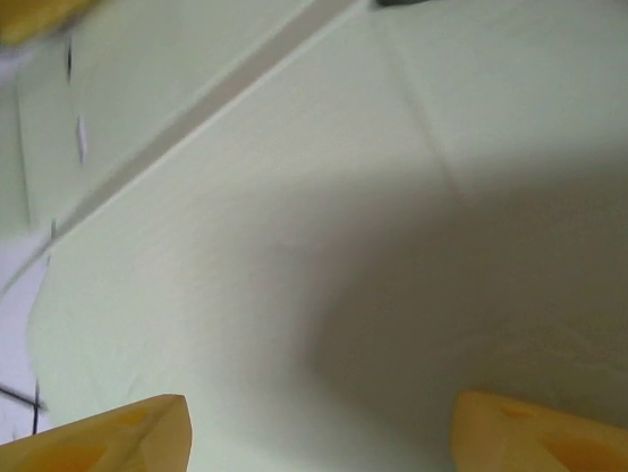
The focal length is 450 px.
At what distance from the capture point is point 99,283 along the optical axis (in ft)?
0.585

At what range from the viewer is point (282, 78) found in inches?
5.35

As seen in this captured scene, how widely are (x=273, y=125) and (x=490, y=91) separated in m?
0.062

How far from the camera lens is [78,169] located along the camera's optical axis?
198 millimetres

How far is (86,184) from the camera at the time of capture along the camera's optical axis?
0.634ft

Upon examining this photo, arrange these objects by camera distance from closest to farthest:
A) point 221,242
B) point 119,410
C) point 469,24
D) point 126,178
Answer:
point 119,410, point 469,24, point 221,242, point 126,178

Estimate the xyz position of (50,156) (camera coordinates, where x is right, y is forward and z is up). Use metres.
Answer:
(-0.127, 0.215, 0.039)

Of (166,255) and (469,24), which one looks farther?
(166,255)

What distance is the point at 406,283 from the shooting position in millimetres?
107

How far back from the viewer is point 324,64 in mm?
128

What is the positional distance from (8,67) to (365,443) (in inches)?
10.98

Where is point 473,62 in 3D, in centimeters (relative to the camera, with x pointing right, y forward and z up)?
(3.7, 10.4, 4.0)

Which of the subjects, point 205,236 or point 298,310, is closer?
point 298,310

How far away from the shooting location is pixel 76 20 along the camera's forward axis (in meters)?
0.214

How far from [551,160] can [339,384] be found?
70mm

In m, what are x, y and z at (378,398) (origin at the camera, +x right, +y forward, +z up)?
(0.015, 0.106, -0.039)

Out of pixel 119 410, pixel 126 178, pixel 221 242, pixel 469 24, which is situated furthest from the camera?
pixel 126 178

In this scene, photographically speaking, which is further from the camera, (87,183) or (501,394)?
(87,183)

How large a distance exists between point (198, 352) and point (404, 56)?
10.4cm

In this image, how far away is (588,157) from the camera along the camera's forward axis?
0.088 meters

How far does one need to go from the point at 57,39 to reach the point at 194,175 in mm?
136

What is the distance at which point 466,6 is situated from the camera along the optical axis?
0.106m

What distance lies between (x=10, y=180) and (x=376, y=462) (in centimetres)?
23.6
